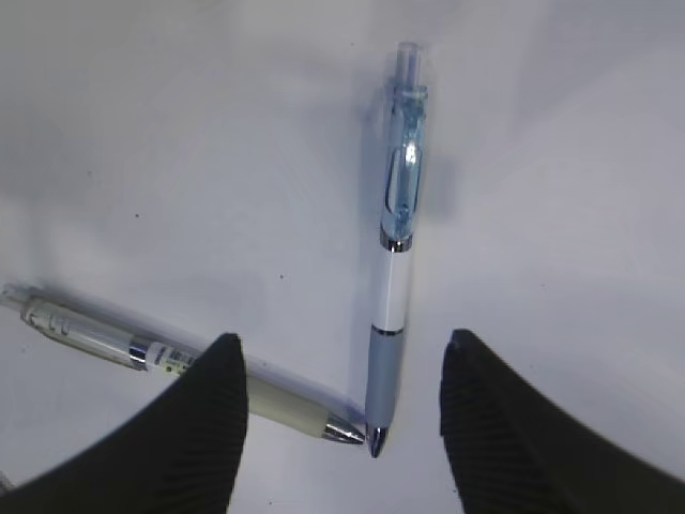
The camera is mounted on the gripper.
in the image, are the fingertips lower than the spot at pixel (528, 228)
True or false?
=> True.
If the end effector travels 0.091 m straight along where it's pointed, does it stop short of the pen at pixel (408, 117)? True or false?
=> False
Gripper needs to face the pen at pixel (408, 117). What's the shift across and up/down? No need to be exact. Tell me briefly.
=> I'd say 0.02 m right and 0.04 m up.
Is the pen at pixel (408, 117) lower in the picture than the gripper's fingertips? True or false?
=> False.
